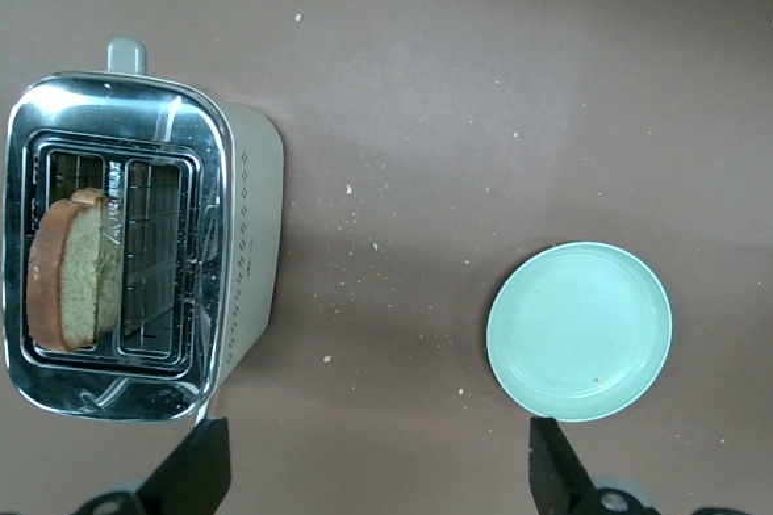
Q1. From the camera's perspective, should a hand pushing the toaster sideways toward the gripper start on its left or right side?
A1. Left

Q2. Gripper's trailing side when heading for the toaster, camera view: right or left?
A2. Right

